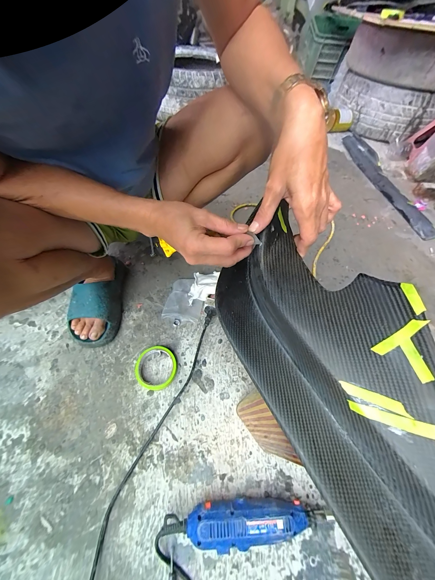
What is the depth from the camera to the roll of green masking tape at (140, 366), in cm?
47.0
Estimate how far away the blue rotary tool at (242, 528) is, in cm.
34.0
